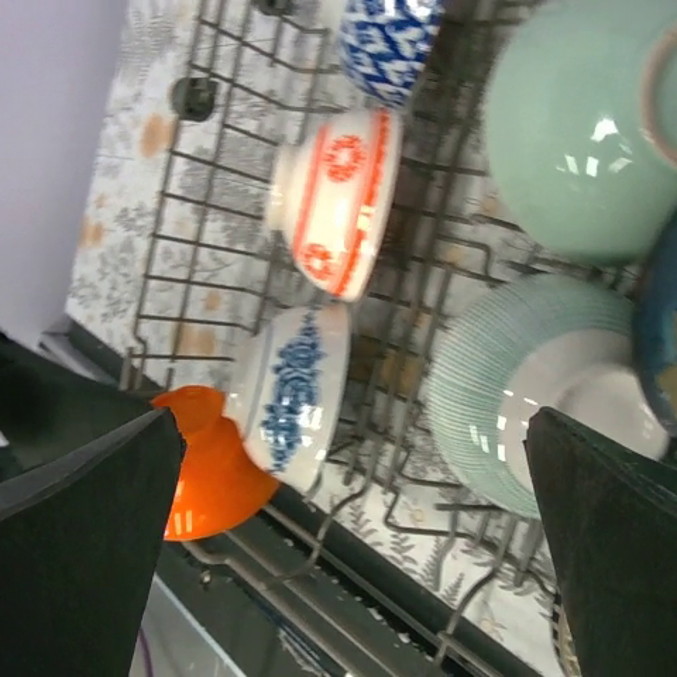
The left-right offset of the blue-and-white bowl at [388, 27] with respect to the end effector is 17 mm right.
Depth-wise, along the approach, the blue-and-white bowl at [388, 27] lies in front of the fingers by 234 mm.
Looking down the gripper's axis, the fingertips are behind the pale green bowl at [638, 85] by 118 mm.
From the hand's current position, the pale green bowl at [638, 85] is to the right.
